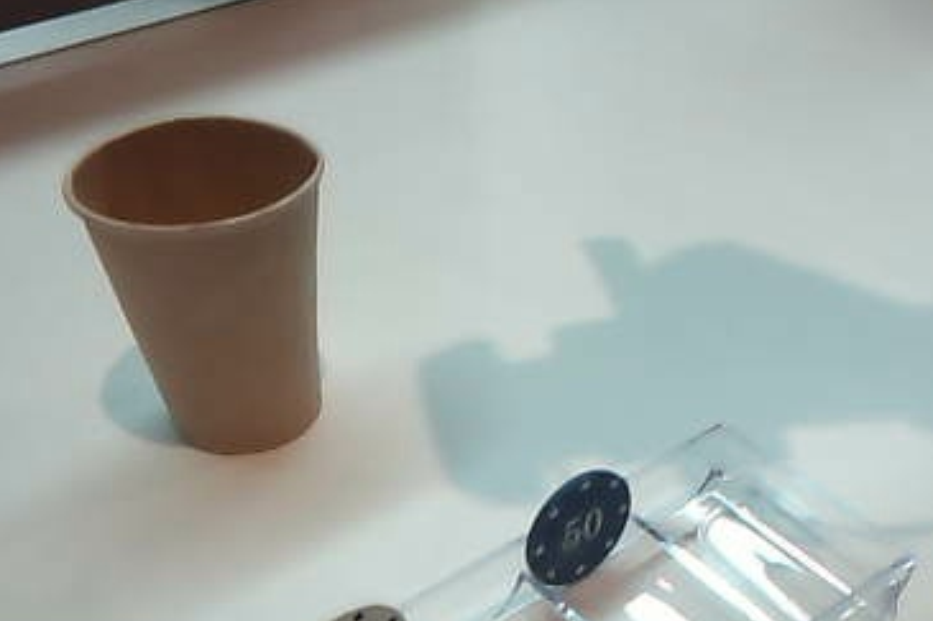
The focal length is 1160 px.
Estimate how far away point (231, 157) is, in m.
0.382
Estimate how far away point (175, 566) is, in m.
0.356
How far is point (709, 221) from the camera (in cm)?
50.3
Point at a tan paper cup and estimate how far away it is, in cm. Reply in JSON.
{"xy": [203, 279], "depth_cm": 33.9}
